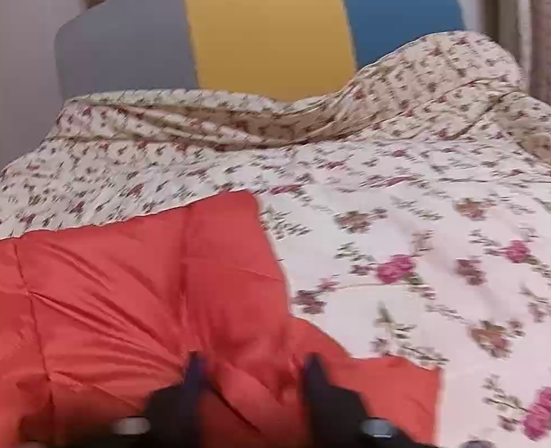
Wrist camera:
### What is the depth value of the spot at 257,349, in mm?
Looks like 117 mm.

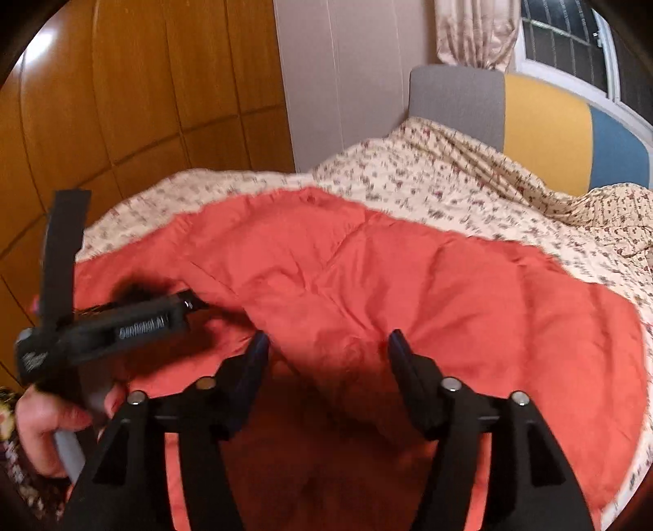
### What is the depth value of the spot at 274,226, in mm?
Looks like 198 mm.

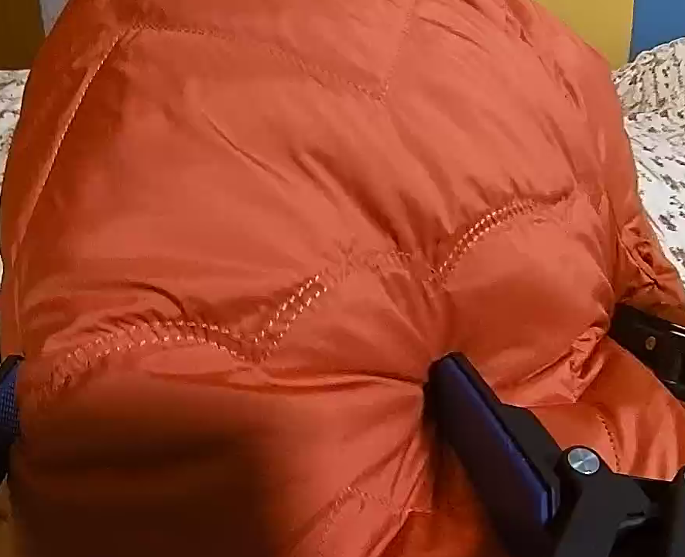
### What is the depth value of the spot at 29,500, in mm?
Looks like 74 mm.

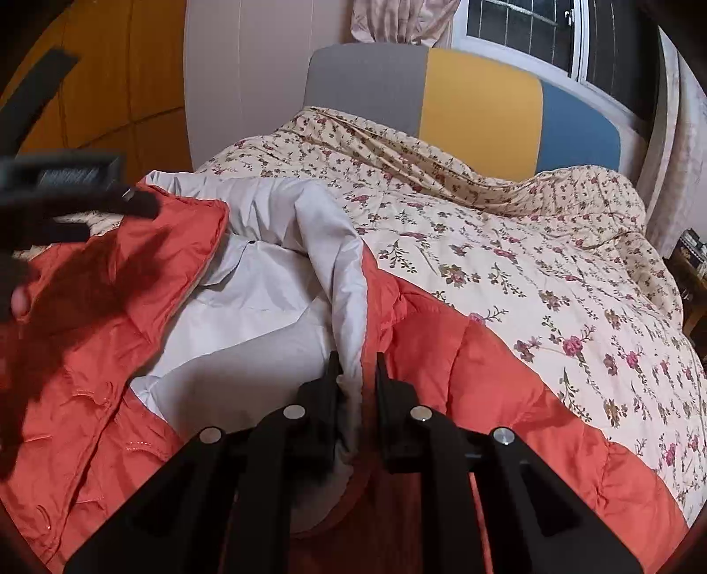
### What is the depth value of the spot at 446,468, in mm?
Looks like 53 mm.

